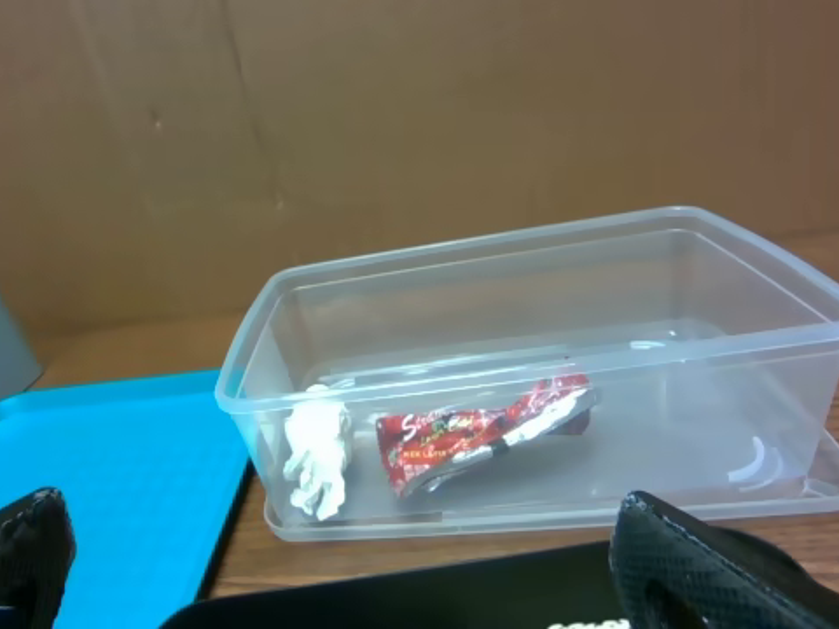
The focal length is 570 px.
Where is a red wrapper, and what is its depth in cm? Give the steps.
Position in the image: (436, 442)
Edge pixels: (382, 459), (584, 411)
Size in pixels = √((584 - 382)² + (459 - 411)²) = 208 px
Physical size ≈ 10.5 cm
Depth = focal length · physical size / size in pixels = 570 · 10.5 / 208 = 28.8 cm
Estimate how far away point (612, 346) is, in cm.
43.9
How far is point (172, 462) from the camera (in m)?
0.427
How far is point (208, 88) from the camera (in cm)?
55.7
